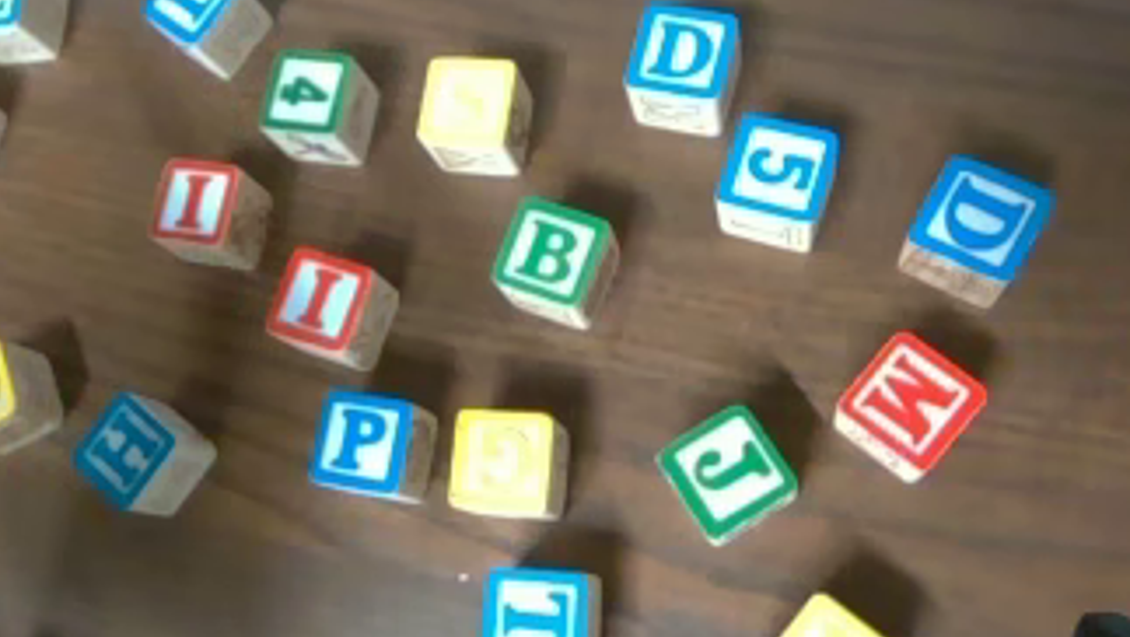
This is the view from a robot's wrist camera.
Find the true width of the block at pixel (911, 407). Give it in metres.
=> Around 0.030 meters
